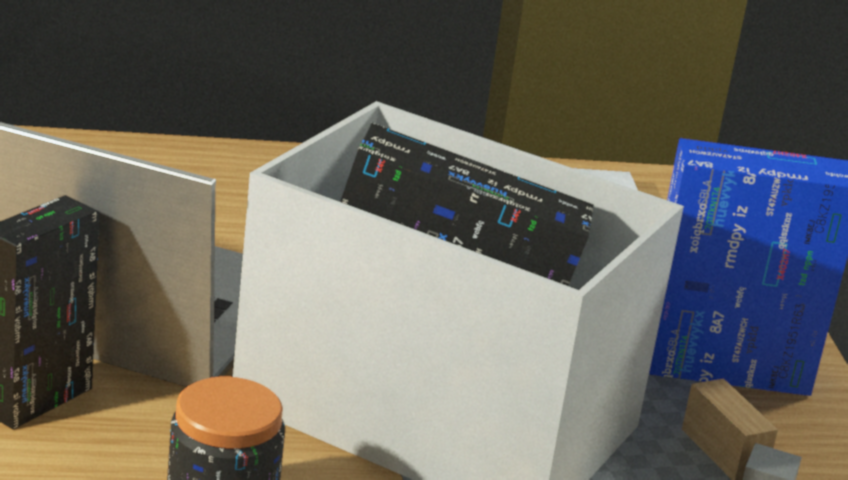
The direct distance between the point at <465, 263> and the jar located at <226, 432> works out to 0.2 m.
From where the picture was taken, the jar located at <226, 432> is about 1.4 m away.
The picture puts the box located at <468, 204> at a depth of 1.5 m.
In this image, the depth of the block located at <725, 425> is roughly 1.6 m.
